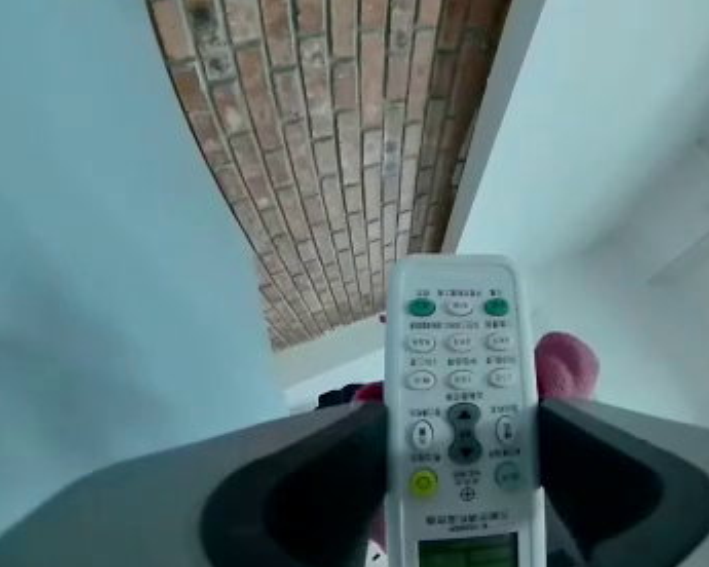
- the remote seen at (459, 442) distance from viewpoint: 8.1 cm
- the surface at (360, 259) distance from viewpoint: 122.6 cm
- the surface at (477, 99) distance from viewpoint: 69.6 cm
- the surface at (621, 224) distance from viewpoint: 186.5 cm
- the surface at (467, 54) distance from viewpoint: 57.2 cm
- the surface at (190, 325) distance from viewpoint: 42.5 cm
